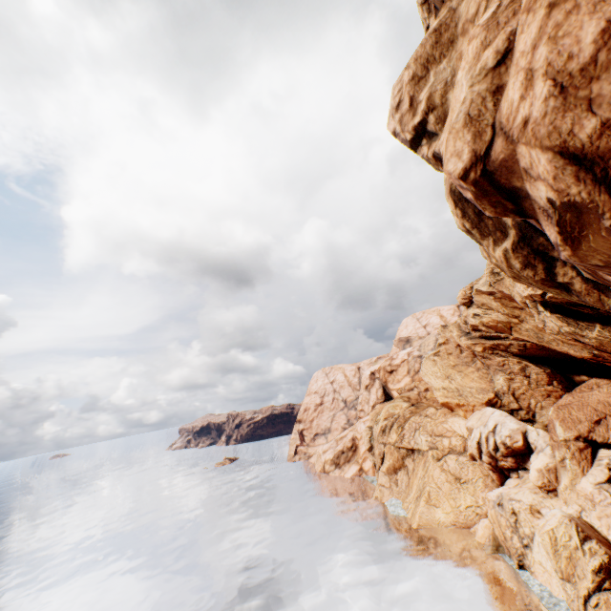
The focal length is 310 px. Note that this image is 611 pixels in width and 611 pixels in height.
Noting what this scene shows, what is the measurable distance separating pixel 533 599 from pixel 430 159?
3973cm

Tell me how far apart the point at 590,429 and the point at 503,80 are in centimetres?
3817

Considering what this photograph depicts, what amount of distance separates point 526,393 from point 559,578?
74.2 feet

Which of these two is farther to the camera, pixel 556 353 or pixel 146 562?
pixel 146 562

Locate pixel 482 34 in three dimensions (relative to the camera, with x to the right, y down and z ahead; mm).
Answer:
(3018, -4613, 5207)

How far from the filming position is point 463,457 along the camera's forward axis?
158 feet

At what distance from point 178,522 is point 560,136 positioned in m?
79.4

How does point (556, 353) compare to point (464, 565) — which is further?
point (556, 353)

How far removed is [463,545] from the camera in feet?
122

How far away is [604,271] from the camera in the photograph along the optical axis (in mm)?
4680

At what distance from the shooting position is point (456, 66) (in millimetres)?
7062

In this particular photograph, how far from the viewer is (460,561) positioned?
1348 inches

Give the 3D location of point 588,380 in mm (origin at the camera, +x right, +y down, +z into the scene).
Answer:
(33501, 8870, 36156)

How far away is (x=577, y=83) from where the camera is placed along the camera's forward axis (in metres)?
3.57

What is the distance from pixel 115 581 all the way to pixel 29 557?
100 feet

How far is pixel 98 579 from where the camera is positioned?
44719mm

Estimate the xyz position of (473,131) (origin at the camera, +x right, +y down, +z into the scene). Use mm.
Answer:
(2901, -3016, 5289)

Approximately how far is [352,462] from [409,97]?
260 feet

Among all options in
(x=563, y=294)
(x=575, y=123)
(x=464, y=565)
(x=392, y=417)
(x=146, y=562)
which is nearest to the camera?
(x=575, y=123)

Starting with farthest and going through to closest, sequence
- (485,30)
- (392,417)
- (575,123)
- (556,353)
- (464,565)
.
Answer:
(392,417) → (556,353) → (464,565) → (485,30) → (575,123)

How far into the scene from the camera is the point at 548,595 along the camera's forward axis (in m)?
27.4

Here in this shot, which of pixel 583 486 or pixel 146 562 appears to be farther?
pixel 146 562

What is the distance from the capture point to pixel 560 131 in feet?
12.4
